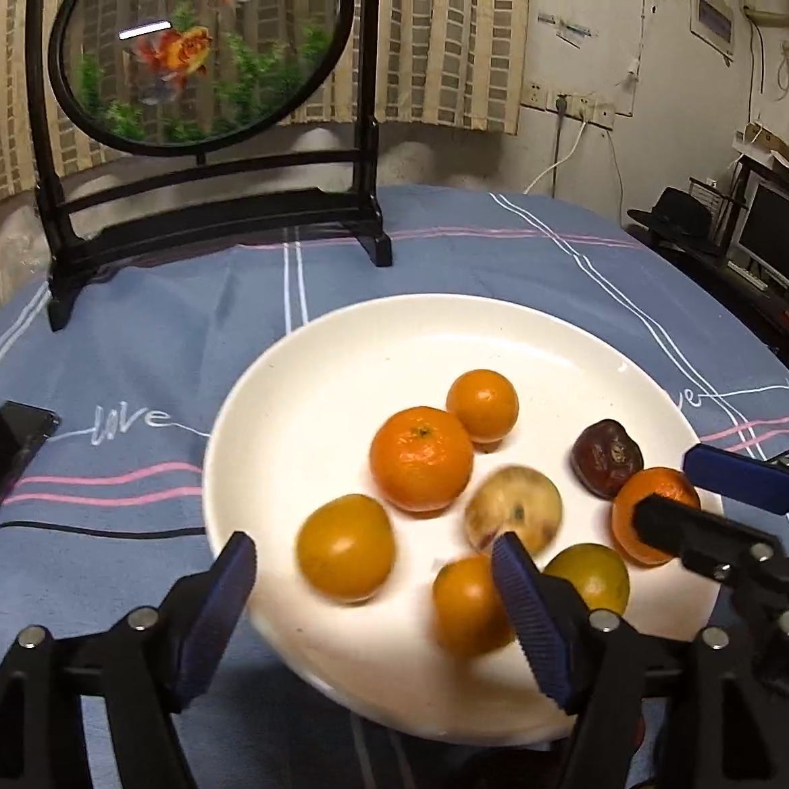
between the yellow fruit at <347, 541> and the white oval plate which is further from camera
white oval plate
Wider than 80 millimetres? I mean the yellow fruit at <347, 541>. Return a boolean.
false
